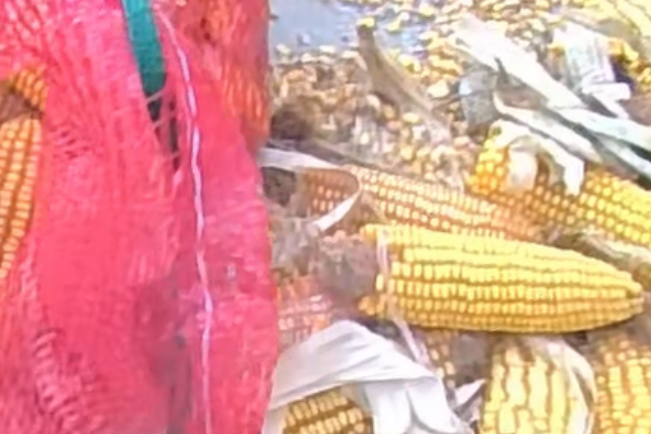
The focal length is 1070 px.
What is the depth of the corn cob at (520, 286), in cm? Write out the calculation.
Edges: (376, 273), (644, 307)
Physical size ≈ 13.3 cm
Apparent size = sqrt((644 - 376)^2 + (307 - 273)^2) = 270 px
Distance = focal length * physical size / apparent size = 1070 * 13.3 / 270 = 52.7 cm
